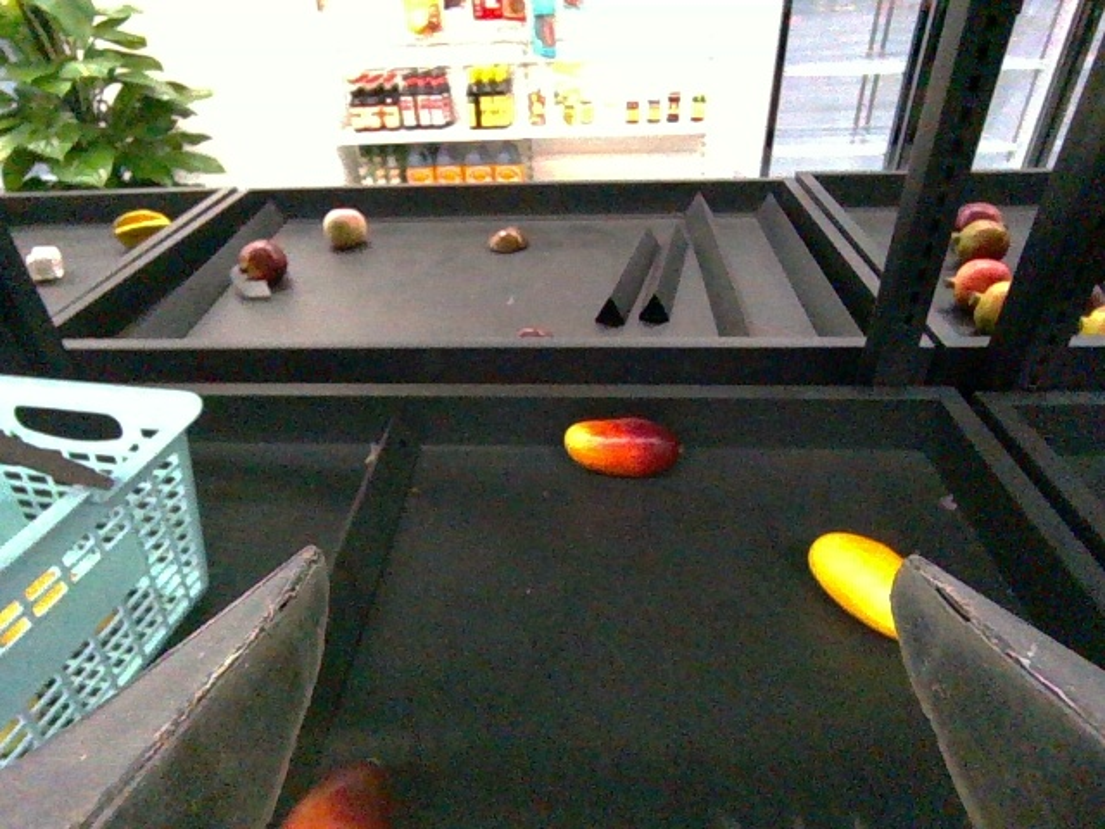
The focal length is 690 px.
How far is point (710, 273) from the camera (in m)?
1.16
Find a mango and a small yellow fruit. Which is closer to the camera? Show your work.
Mango: at (624, 448), depth: about 74.2 cm
Small yellow fruit: at (853, 565), depth: about 58.4 cm
Comparison: 58.4 < 74.2
Answer: small yellow fruit
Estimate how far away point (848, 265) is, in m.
1.04
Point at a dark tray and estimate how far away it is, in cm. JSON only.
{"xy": [565, 646], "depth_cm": 58.1}
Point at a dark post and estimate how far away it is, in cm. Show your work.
Position in the image: (976, 33)
Endpoints: (906, 182), (961, 198)
Apparent span = sqrt((961 - 906)^2 + (198 - 182)^2) = 57 px
Actual span: about 5.2 cm
Depth = focal length * actual span / apparent span = 690 * 5.2 / 57 = 62.9 cm
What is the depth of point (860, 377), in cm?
81.3
